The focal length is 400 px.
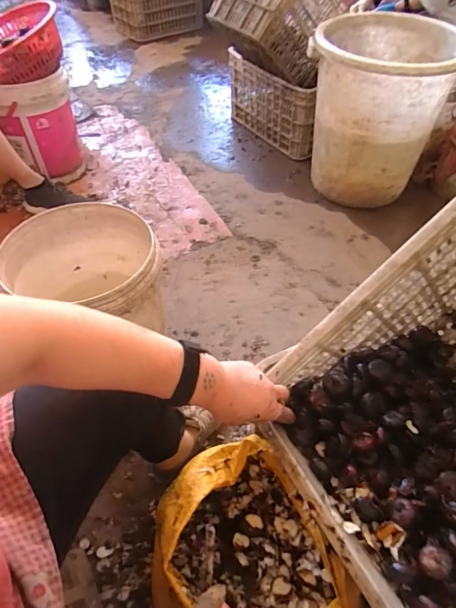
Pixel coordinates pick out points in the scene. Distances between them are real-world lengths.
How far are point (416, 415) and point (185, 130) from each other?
1745 mm

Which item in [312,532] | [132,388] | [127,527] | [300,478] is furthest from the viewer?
[127,527]

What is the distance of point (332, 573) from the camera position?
0.538 meters

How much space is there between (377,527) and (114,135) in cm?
188.6

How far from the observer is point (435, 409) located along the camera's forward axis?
58.8cm

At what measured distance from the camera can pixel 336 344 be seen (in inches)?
23.74

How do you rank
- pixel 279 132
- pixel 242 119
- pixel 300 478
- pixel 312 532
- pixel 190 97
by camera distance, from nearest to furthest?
1. pixel 300 478
2. pixel 312 532
3. pixel 279 132
4. pixel 242 119
5. pixel 190 97

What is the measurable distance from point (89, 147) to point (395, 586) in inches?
75.21

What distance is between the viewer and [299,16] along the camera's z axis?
1.482m

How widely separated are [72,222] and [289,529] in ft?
2.507

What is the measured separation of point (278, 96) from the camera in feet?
5.456

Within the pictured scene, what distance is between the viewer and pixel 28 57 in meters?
1.384

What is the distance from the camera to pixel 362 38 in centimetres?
145.2

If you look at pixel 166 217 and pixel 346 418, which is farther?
pixel 166 217

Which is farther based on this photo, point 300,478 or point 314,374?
point 314,374

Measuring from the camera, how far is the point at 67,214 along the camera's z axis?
91.2 centimetres

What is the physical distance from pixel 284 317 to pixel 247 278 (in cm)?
20.0

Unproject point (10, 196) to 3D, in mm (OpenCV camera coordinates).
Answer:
(-829, -407, 1608)

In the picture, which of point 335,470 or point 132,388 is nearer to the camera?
point 132,388

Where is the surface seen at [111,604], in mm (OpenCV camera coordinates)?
(-211, 546, 705)

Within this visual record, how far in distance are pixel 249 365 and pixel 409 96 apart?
1.077 metres

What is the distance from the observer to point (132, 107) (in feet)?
6.949

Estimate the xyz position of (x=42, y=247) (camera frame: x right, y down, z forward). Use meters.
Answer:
(-0.413, -0.124, 0.930)
